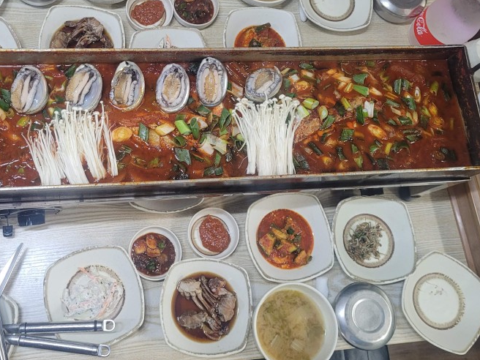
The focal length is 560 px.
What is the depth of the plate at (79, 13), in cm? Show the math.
Edges: (40, 28), (124, 27)
Physical size ≈ 15.0 cm
Size in pixels = √((124 − 40)² + (28 − 27)²) = 84 px
Distance = focal length × physical size / size in pixels = 560 × 15.0 / 84 = 100.0 cm
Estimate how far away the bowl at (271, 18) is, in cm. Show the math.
Edges: (223, 31), (299, 30)
Physical size ≈ 14.3 cm
Size in pixels = √((299 − 223)² + (31 − 30)²) = 76 px
Distance = focal length × physical size / size in pixels = 560 × 14.3 / 76 = 105.4 cm
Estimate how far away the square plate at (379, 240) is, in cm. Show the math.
Edges: (374, 197), (374, 284)
Physical size ≈ 15.1 cm
Size in pixels = 284 − 197 = 87 px
Distance = focal length × physical size / size in pixels = 560 × 15.1 / 87 = 97.2 cm
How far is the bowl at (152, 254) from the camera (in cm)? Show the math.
Edges: (155, 226), (155, 281)
Physical size ≈ 9.0 cm
Size in pixels = 281 − 226 = 55 px
Distance = focal length × physical size / size in pixels = 560 × 9.0 / 55 = 91.6 cm
